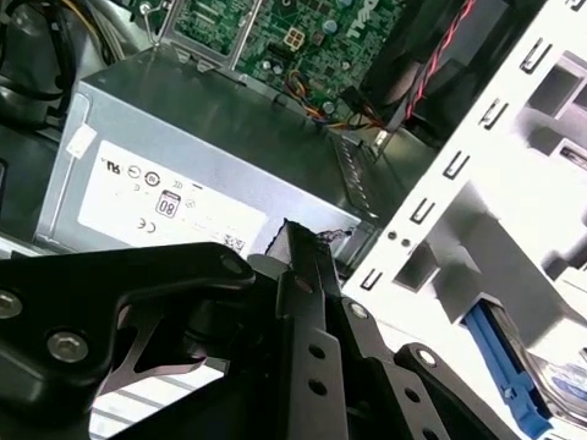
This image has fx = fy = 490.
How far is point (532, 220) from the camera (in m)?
0.377
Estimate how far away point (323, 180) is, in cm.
23.8
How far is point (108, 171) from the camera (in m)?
0.209
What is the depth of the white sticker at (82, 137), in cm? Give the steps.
Real size ≈ 1.4 cm
Opposite edges: (72, 154), (90, 127)
Apparent size = sqrt((90 - 72)^2 + (154 - 127)^2) = 32 px
Distance from the camera = focal length * real size / apparent size = 490 * 1.4 / 32 = 21.4 cm
